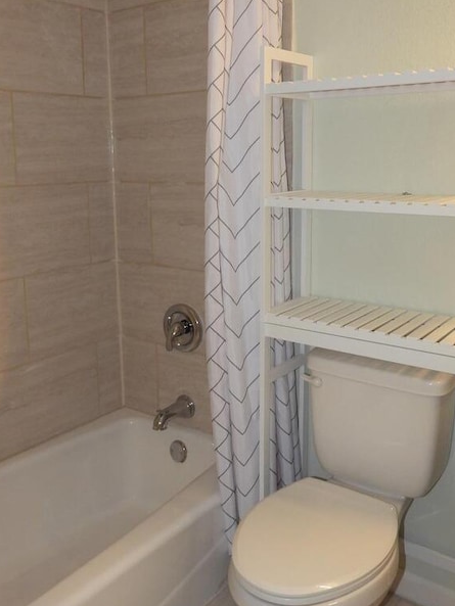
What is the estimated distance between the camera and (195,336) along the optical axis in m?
2.28

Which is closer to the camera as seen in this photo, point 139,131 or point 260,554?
point 260,554

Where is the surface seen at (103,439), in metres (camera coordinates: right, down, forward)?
(-0.47, 0.52, 2.41)

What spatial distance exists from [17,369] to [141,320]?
1.67ft

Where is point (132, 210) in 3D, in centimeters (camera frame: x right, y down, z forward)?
(-36, -35, 237)

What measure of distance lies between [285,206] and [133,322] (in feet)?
3.30

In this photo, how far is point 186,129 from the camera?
2150 millimetres

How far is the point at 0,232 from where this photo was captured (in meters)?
2.03

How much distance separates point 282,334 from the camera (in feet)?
5.80

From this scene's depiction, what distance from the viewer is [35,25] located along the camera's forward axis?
2.03m

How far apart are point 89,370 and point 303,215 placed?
1.04m

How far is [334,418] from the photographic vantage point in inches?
71.0

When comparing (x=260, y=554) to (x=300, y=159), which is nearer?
(x=260, y=554)

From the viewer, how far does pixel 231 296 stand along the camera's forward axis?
6.06 feet

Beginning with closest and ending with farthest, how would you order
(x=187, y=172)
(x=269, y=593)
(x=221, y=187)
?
(x=269, y=593) < (x=221, y=187) < (x=187, y=172)

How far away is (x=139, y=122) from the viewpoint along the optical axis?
227 centimetres

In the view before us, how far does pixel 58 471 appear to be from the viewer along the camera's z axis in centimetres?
227

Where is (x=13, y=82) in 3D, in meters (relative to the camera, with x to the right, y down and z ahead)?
(-0.70, -0.72, 2.00)

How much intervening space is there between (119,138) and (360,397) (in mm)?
1323

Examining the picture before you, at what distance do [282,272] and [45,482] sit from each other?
1126 millimetres

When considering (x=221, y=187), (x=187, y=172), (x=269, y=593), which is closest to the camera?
(x=269, y=593)

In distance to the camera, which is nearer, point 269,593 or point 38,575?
point 269,593

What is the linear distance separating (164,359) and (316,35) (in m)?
1.27
